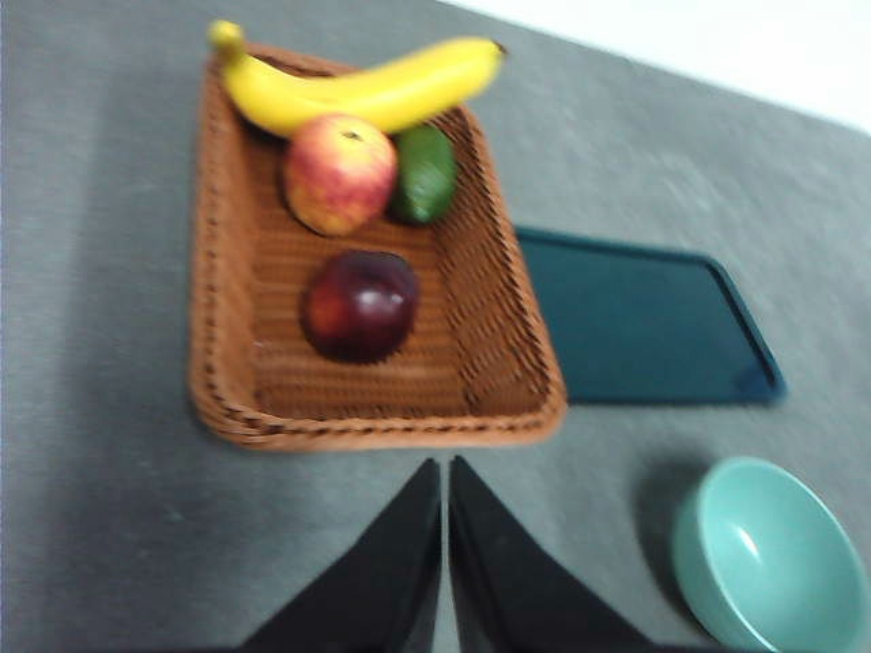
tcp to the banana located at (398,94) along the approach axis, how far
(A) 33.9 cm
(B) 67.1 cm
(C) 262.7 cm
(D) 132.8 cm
A
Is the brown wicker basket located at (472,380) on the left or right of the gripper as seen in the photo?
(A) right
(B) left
A
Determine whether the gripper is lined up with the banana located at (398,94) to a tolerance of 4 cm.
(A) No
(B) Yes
A
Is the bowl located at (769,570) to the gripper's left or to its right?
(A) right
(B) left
A
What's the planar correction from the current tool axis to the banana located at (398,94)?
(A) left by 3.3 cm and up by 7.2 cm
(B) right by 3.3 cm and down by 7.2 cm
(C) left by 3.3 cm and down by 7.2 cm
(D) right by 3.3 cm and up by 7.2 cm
A
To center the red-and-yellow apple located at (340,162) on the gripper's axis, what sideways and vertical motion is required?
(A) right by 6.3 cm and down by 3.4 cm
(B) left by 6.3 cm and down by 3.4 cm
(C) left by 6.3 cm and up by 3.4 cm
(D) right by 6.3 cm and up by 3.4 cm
C
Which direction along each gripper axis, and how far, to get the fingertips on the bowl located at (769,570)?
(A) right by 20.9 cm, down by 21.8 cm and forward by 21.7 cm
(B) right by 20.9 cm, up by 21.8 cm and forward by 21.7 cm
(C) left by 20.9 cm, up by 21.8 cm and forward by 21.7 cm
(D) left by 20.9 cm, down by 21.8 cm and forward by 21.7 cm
A
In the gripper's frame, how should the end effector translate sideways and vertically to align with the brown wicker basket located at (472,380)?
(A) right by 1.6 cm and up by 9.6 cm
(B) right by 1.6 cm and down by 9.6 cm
B
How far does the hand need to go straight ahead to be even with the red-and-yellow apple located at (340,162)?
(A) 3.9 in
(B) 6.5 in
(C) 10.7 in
C
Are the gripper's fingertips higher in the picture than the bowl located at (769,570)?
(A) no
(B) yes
B
